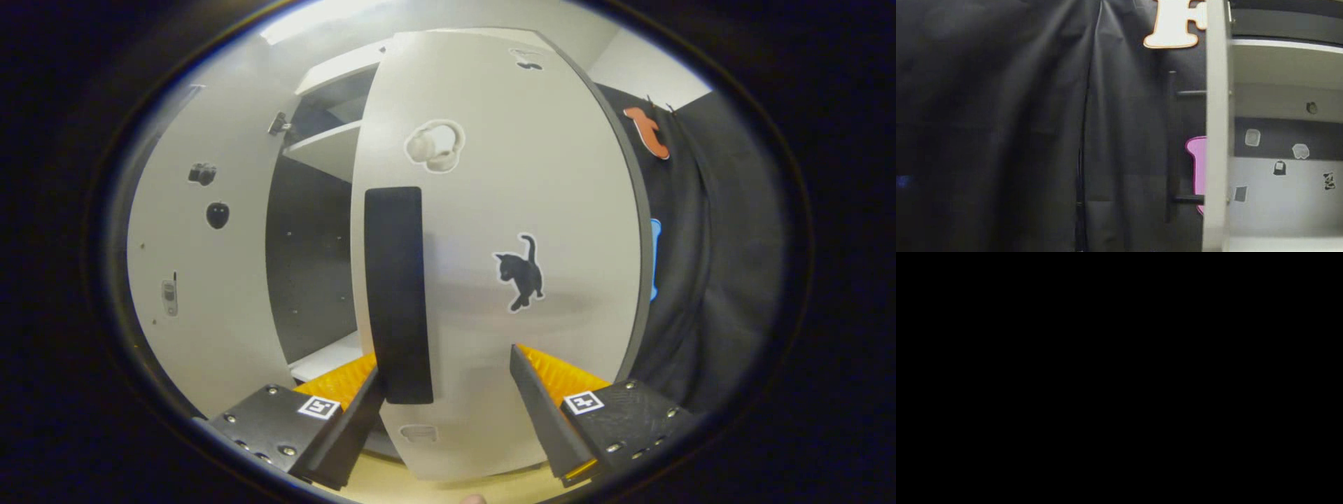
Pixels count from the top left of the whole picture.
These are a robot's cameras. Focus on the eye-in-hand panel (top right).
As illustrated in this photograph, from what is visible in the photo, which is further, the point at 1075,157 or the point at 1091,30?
the point at 1091,30

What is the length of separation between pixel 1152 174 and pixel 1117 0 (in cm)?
76.1

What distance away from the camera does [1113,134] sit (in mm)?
799

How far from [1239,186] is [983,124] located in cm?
64.7

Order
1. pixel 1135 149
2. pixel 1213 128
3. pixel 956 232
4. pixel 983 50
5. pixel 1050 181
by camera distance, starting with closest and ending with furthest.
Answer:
pixel 1213 128 < pixel 956 232 < pixel 983 50 < pixel 1050 181 < pixel 1135 149

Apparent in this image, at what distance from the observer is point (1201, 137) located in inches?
27.89

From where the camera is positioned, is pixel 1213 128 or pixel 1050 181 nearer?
pixel 1213 128

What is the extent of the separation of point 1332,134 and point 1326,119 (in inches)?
1.96

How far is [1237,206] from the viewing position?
602mm

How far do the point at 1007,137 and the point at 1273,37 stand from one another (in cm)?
77.7

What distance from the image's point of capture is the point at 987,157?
0.557m

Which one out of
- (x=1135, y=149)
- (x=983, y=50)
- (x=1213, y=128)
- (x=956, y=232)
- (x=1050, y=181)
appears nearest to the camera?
(x=1213, y=128)

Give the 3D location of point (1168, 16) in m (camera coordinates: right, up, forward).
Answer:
(0.139, 0.436, 0.832)

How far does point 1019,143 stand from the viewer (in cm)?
63.7

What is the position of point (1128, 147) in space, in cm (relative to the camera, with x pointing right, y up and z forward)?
(2.6, -7.1, 79.2)

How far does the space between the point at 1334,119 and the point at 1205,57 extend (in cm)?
42.8

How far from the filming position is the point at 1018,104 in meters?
0.632

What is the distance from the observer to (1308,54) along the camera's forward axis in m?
0.420

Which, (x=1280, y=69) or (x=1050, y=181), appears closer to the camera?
(x=1280, y=69)

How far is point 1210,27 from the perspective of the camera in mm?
189

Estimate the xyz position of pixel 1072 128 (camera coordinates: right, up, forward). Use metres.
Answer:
(-0.137, -0.003, 0.755)

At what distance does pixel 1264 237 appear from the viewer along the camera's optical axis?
464 mm

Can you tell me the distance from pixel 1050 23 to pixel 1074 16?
0.419ft
